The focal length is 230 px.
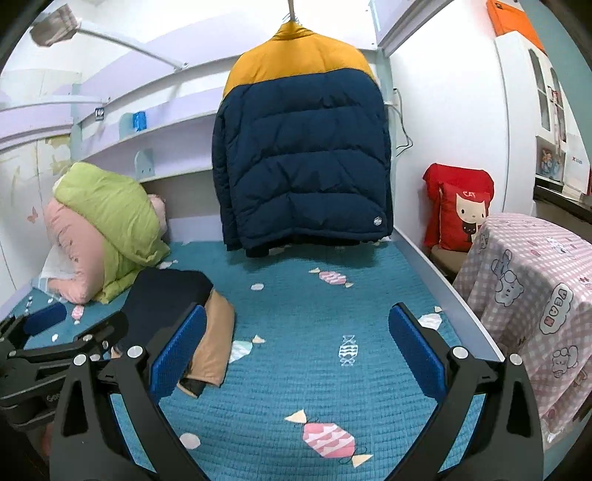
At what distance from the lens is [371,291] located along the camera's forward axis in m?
0.69

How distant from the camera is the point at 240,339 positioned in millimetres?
543

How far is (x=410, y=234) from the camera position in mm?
1150

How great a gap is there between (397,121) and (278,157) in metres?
0.67

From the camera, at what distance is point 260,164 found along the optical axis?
680mm

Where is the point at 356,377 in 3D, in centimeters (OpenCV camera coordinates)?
(12.7, 28.9, 40.8)

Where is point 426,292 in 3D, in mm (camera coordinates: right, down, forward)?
(413, 164, 628)

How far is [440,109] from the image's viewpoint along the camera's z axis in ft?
2.82

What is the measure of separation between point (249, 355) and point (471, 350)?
0.54m

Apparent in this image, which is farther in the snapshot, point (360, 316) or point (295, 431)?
point (360, 316)

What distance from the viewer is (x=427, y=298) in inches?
23.66

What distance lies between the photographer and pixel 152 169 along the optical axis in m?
1.00

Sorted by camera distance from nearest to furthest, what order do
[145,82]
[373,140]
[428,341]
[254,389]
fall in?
[428,341] < [254,389] < [373,140] < [145,82]

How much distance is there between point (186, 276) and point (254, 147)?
0.43m

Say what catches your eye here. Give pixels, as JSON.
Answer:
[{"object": "pink checked cloth-covered stand", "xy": [529, 307]}]

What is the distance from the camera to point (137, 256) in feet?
2.48

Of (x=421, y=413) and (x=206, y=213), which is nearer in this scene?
(x=421, y=413)

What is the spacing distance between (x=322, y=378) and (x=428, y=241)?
3.095 ft
